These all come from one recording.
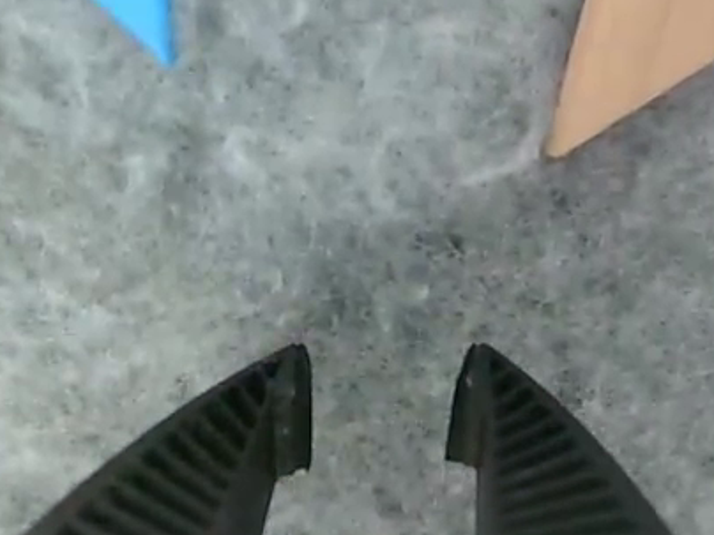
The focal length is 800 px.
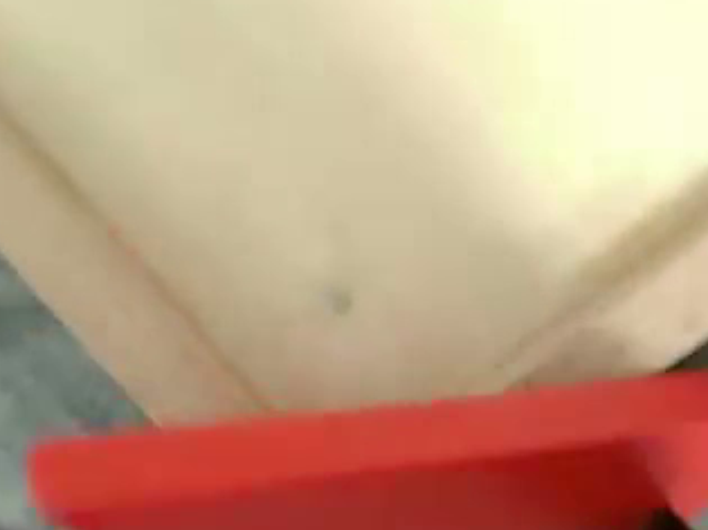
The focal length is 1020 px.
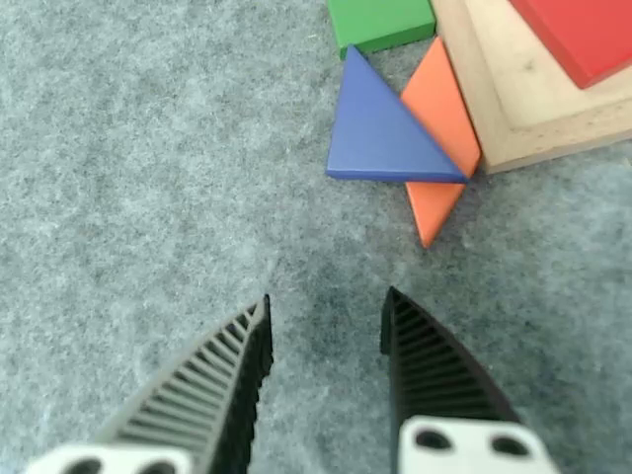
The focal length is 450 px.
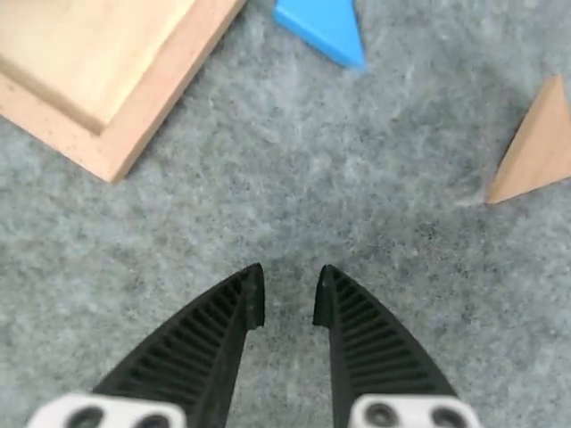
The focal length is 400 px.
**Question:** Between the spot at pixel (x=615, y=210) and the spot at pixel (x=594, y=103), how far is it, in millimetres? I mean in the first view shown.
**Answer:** Approximately 21 millimeters

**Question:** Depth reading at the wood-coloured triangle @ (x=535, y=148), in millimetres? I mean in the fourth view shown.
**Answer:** Approximately 139 millimeters

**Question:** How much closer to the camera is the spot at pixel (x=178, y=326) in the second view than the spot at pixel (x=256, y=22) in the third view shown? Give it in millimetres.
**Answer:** 61 millimeters

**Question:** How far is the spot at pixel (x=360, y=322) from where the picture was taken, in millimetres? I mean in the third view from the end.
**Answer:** Approximately 117 millimeters

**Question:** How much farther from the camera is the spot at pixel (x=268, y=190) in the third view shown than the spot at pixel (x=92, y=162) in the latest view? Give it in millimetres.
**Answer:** 39 millimeters

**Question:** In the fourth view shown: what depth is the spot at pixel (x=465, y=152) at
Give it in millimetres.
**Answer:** Approximately 145 millimeters

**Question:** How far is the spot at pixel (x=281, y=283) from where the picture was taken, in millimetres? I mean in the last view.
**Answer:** Approximately 138 millimeters

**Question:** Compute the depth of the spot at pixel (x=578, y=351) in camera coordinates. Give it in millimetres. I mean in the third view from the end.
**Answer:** Approximately 110 millimeters

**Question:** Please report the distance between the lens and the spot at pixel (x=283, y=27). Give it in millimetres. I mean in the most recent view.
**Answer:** Approximately 134 millimeters

